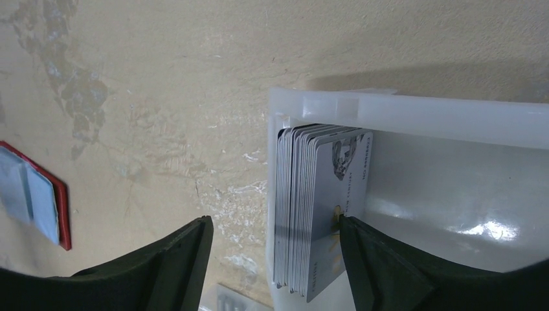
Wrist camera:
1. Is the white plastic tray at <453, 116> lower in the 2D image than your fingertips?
no
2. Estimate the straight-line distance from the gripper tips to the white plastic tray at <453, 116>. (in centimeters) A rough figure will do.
9
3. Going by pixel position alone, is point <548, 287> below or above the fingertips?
below
